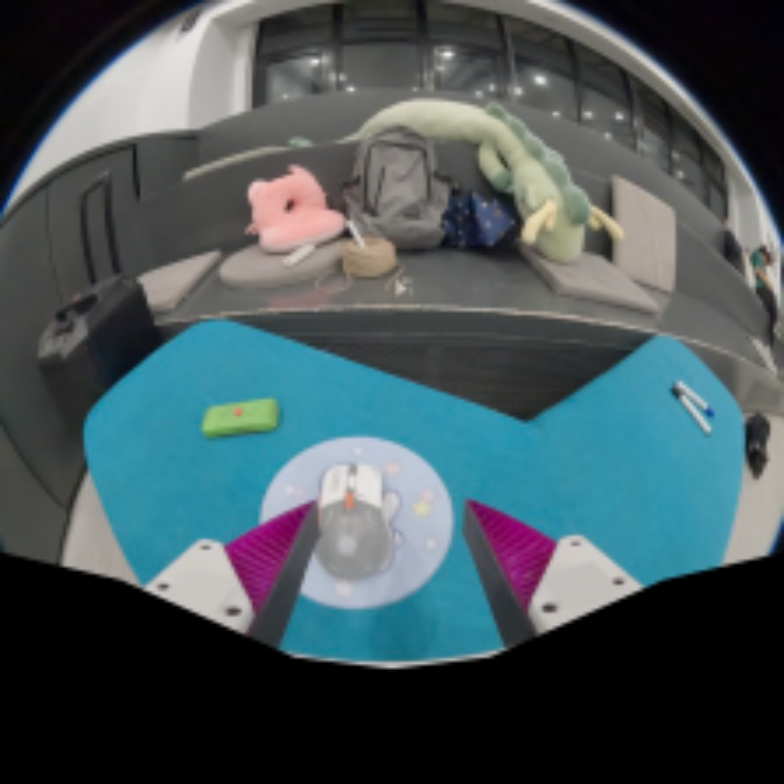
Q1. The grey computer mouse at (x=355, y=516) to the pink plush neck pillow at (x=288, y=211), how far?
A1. 40.6 inches.

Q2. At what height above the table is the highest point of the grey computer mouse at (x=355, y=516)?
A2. 1.9 inches.

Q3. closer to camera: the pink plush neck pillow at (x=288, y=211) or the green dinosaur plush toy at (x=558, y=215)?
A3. The green dinosaur plush toy.

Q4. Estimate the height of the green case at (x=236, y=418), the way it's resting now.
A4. 0.9 inches.

